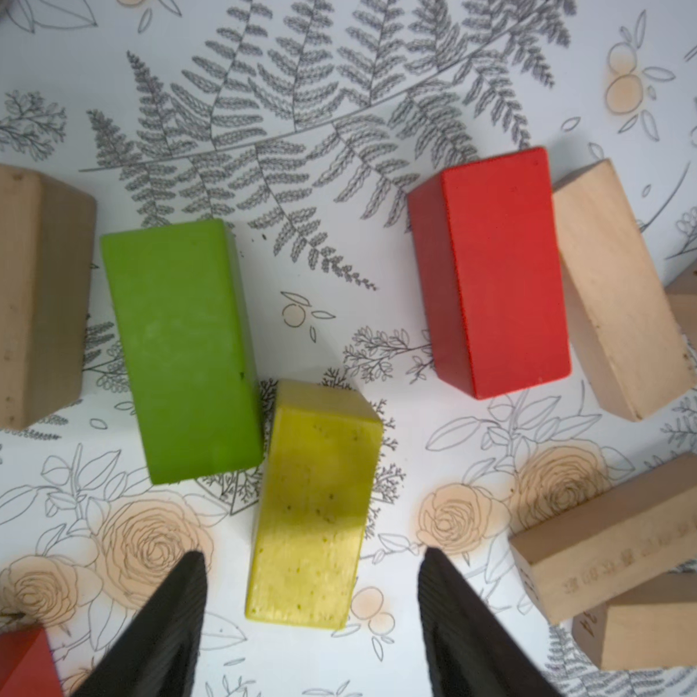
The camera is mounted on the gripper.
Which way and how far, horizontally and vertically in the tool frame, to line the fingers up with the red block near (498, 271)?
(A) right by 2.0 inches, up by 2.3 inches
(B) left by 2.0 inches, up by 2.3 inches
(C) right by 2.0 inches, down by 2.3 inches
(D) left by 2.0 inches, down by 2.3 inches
(A) right by 2.0 inches, up by 2.3 inches
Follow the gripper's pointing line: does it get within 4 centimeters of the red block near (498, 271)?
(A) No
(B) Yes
(A) No
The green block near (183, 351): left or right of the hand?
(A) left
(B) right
(A) left
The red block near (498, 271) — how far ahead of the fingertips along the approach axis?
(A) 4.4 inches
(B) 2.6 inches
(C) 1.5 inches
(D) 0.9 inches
(C) 1.5 inches
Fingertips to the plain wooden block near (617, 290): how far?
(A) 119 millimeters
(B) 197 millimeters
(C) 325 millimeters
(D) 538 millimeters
(A) 119 millimeters
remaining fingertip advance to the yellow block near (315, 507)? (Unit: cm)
1.5 centimeters
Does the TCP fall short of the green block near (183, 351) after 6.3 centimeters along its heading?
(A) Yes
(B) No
(B) No
